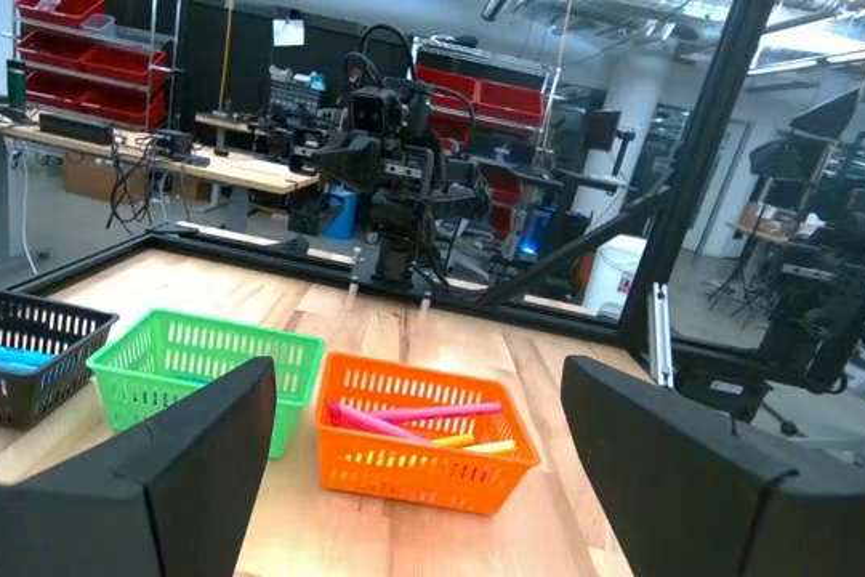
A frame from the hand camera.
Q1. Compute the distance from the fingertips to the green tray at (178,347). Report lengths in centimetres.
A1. 38.0 cm.

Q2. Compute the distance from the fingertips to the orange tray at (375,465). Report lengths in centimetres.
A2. 25.2 cm.

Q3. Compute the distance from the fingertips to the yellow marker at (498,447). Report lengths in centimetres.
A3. 28.5 cm.

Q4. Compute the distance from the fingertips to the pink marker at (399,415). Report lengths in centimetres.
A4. 31.4 cm.

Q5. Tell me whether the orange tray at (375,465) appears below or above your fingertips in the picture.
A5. Below.

